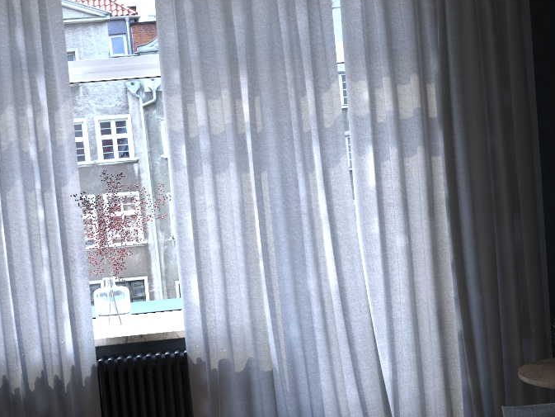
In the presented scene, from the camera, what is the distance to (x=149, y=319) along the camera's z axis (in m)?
3.85

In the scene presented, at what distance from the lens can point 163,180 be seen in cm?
390

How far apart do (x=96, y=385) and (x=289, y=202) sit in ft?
4.20

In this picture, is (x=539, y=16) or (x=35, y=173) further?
(x=539, y=16)

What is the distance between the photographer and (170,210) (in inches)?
154

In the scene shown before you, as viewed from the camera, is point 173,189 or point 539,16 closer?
point 173,189

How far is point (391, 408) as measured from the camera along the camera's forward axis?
3.57 m

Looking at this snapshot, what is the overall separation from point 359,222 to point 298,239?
32 centimetres

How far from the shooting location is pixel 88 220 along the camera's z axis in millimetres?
3865

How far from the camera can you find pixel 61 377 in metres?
3.43

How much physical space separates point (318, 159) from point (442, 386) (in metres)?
1.28

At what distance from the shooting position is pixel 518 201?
12.0 ft

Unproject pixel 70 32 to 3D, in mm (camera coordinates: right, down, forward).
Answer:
(-1082, -915, 3887)

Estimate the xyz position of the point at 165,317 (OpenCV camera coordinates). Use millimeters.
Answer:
(-596, 579, 3854)

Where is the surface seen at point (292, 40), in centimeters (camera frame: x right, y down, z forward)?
(7, -79, 354)

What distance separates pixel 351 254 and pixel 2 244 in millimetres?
1649

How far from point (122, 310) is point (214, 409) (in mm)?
684

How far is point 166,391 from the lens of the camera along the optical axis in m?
3.66

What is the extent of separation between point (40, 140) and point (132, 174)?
0.59 meters

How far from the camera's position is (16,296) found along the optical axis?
340 centimetres
